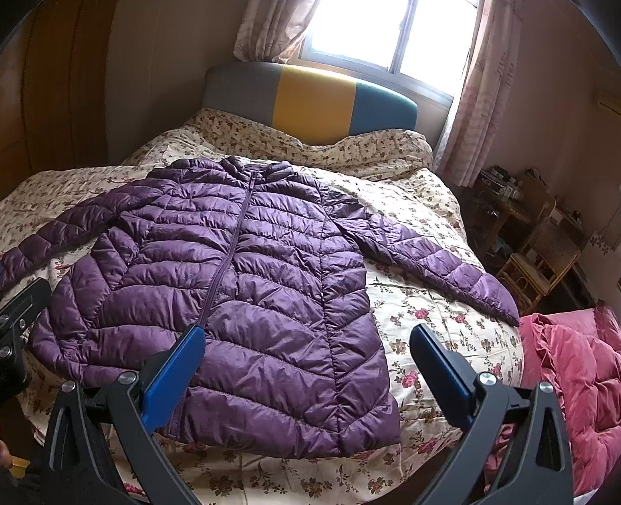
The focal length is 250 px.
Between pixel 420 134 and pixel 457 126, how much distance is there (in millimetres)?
304

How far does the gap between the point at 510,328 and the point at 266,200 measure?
582 mm

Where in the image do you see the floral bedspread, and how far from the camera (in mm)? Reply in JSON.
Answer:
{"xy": [423, 295], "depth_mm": 401}

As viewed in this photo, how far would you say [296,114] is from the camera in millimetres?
1022

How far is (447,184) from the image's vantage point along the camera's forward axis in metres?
1.381

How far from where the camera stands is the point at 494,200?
1.283 meters

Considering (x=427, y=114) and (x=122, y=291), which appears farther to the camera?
(x=427, y=114)

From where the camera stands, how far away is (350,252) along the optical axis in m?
0.408

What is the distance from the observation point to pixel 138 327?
8.04 inches

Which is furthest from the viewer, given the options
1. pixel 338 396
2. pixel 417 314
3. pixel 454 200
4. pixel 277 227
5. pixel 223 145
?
pixel 223 145

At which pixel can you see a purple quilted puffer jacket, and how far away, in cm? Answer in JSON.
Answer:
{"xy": [242, 271], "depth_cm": 32.3}

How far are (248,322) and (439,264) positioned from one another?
387 mm

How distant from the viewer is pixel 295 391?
209mm

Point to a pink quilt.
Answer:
[579,383]

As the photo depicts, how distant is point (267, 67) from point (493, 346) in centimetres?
131.9

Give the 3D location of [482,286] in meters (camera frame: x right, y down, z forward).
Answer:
(0.366, 0.069, 0.426)

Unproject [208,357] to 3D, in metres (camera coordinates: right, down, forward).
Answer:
(-0.098, 0.101, 0.209)

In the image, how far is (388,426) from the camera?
0.635 feet

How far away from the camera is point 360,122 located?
1.076 meters

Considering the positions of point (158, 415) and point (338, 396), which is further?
point (338, 396)
